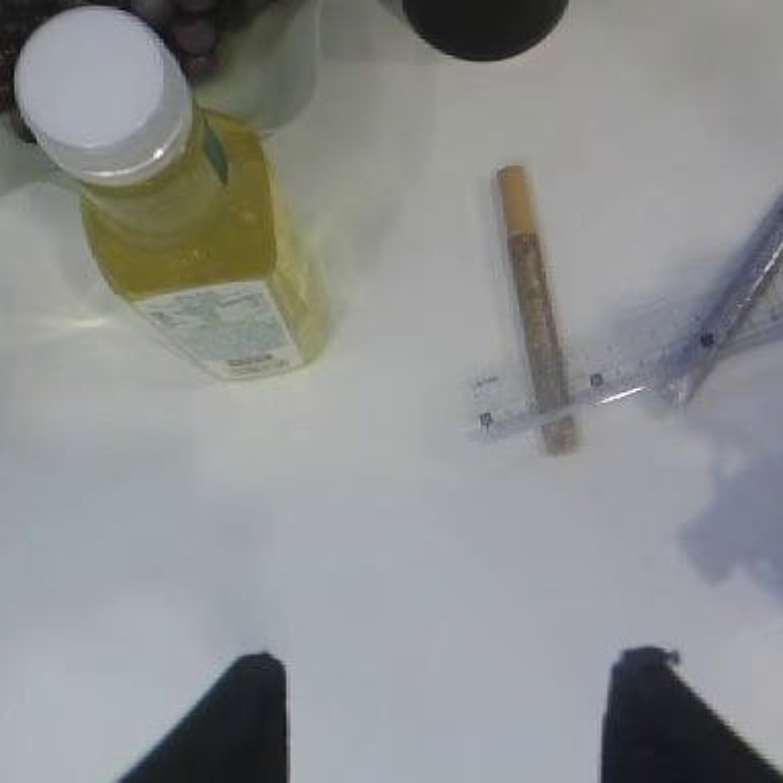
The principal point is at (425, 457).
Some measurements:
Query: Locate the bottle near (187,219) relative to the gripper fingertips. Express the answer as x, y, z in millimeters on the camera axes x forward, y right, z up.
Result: [170, -71, 100]
